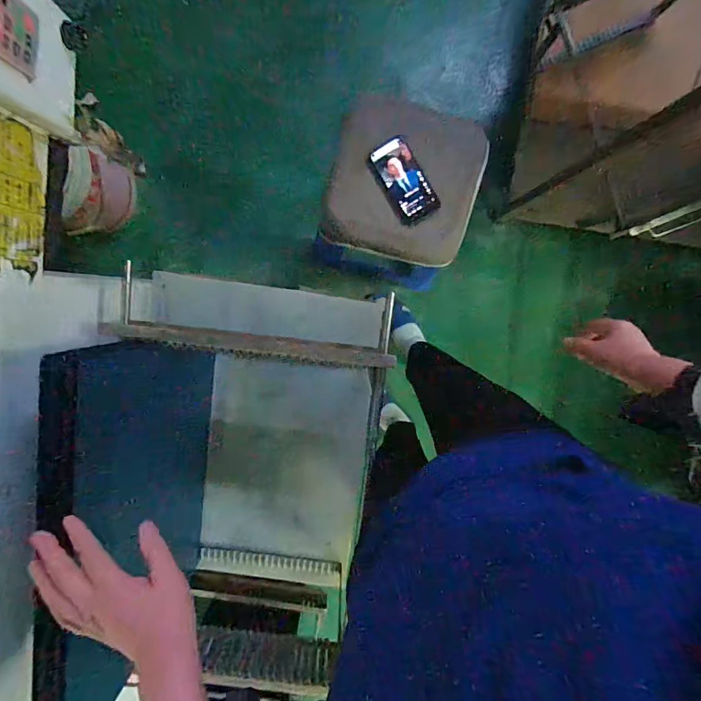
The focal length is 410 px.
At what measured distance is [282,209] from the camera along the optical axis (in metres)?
0.912

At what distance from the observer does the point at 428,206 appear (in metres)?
0.852

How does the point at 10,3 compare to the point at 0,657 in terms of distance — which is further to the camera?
the point at 0,657

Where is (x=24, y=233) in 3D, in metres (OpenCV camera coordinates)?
(-0.362, -0.130, 0.459)

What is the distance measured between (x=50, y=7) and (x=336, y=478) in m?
0.813

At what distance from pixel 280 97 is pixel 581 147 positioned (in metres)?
0.760

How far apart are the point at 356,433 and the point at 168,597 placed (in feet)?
1.579

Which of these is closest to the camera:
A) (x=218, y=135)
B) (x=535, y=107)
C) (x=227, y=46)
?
(x=227, y=46)

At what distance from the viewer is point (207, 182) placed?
0.842 meters

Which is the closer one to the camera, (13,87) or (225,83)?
(13,87)

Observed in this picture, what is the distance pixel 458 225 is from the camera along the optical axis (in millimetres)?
889

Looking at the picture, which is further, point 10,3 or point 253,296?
point 253,296

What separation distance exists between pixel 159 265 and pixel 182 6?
43.9 cm

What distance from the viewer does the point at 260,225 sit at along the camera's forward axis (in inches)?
36.16

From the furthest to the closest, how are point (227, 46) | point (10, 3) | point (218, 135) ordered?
point (218, 135), point (227, 46), point (10, 3)

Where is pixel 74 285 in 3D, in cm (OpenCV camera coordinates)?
(-37.6, -8.8, 56.3)

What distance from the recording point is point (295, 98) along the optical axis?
0.798 m

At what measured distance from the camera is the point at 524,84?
108.9cm

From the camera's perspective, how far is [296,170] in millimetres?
875

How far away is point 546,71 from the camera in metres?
1.042

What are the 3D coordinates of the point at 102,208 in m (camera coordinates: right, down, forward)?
(-0.441, -0.253, 0.734)

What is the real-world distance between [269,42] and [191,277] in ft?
1.512

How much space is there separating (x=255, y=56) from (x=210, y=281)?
1.406 feet
